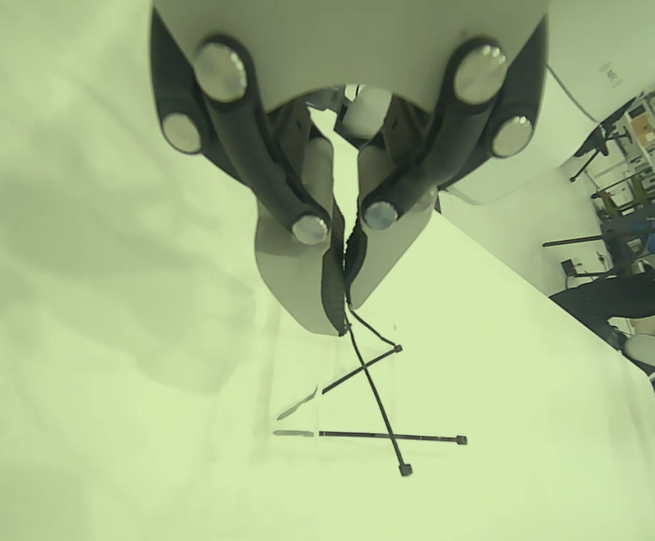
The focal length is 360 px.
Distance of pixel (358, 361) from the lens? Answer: Looks like 20.2 cm.
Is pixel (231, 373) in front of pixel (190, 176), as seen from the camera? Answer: yep
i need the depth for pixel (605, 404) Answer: Pixel (605, 404) sits about 41.3 cm away.
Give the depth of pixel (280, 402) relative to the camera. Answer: I'd estimate 16.3 cm.
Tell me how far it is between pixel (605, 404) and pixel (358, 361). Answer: ~42.7 cm
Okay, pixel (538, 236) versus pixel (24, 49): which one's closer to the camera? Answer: Closer: pixel (24, 49)
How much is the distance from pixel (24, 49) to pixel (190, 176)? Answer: They're about 7.8 cm apart.
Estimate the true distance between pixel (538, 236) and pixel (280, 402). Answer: Looks like 294.4 cm.
